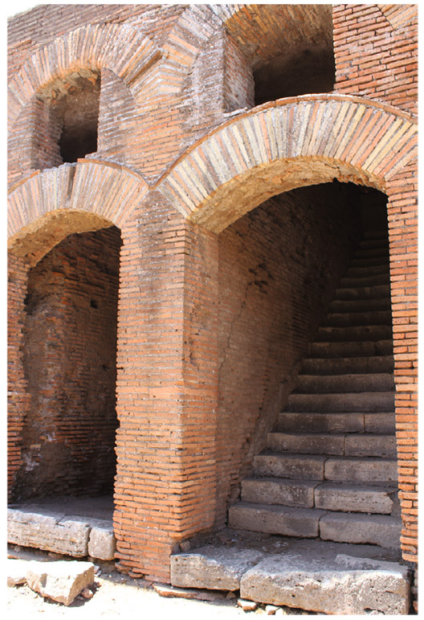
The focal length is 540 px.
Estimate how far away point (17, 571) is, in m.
5.219
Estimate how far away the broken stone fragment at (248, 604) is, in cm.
443.0
